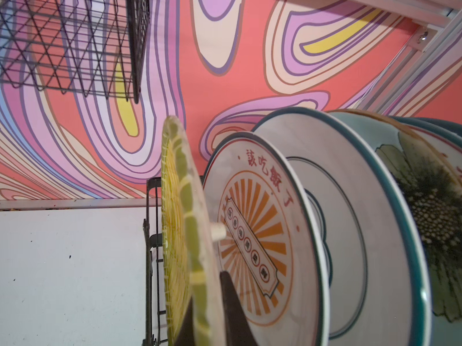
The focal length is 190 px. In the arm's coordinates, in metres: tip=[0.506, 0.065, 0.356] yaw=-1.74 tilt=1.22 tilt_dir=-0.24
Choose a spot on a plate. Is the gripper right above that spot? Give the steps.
Plate: at (271, 251)
Where the gripper would land: (175, 344)
Gap right in the picture ~ 0.039 m
Gap up in the picture ~ 0.026 m
Picture right, in the arm's axes = (cos(yaw), sin(yaw)) = (cos(-1.74), sin(-1.74)) = (-0.168, -0.986)
Picture up, in the arm's axes = (-sin(yaw), cos(yaw)) = (0.986, -0.168)
Move = gap right * picture right + gap up * picture up = 0.039 * (-0.168, -0.986) + 0.026 * (0.986, -0.168) = (0.019, -0.043) m
New position = tip + move = (0.506, 0.065) + (0.019, -0.043) = (0.525, 0.022) m
Distance to move = sqrt(0.019**2 + (-0.043)**2) = 0.047 m
Lined up (within 0.02 m)? 0.047 >= 0.02, so no
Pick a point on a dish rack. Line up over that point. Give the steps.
Dish rack: at (67, 46)
Where the gripper would land: (175, 344)
Gap right in the picture ~ -0.208 m
Gap up in the picture ~ 0.276 m
Picture right, in the arm's axes = (cos(yaw), sin(yaw)) = (cos(-1.74), sin(-1.74)) = (-0.168, -0.986)
Picture up, in the arm's axes = (-sin(yaw), cos(yaw)) = (0.986, -0.168)
Move = gap right * picture right + gap up * picture up = -0.208 * (-0.168, -0.986) + 0.276 * (0.986, -0.168) = (0.307, 0.159) m
New position = tip + move = (0.506, 0.065) + (0.307, 0.159) = (0.813, 0.224) m
Distance to move = sqrt(0.307**2 + 0.159**2) = 0.346 m
Lined up before the move (within 0.02 m)? 0.346 >= 0.02, so no
